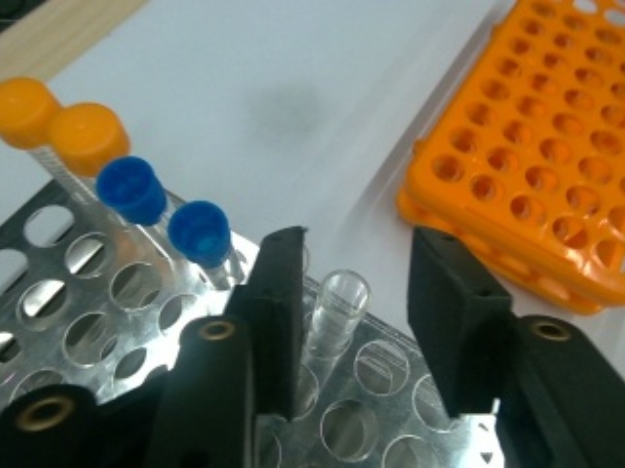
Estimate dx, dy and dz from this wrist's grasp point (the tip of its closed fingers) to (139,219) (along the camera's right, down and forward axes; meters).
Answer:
(-0.062, -0.012, 0.013)

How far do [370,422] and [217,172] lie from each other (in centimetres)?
18.5

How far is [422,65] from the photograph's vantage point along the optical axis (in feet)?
1.052

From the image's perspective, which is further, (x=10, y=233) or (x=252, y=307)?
(x=10, y=233)

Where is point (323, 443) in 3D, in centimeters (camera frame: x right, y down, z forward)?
(0.4, 6.9, 13.9)

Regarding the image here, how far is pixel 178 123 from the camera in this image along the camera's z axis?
290mm

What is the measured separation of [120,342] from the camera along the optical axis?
152mm

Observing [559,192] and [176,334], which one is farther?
[559,192]

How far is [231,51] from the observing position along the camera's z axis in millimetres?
322

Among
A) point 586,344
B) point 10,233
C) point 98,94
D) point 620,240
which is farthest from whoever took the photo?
point 98,94

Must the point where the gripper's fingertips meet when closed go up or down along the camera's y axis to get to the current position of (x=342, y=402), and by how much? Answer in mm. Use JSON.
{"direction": "down", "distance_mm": 50}

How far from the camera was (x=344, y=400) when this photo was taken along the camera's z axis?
0.477 ft

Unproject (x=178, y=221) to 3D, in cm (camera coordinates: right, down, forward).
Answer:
(-3.7, -0.4, 11.8)

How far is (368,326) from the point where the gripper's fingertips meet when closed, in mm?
53

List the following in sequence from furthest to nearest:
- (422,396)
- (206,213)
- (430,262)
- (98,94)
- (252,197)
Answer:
(98,94) > (252,197) > (422,396) > (206,213) > (430,262)

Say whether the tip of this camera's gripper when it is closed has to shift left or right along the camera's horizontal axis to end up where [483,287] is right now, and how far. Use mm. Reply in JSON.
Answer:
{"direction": "right", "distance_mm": 20}

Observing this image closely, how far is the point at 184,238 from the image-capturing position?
11.8 centimetres

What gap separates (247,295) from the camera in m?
0.078

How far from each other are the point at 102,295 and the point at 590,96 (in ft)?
0.912

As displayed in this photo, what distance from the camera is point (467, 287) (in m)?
0.076

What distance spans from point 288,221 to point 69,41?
0.258m

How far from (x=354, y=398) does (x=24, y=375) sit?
0.114 meters

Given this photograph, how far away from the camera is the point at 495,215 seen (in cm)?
20.7

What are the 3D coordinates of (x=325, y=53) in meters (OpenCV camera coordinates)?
(0.010, -0.138, 0.323)

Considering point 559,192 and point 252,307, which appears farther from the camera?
point 559,192

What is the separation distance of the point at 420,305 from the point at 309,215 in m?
0.169

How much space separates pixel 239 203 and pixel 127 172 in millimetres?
143
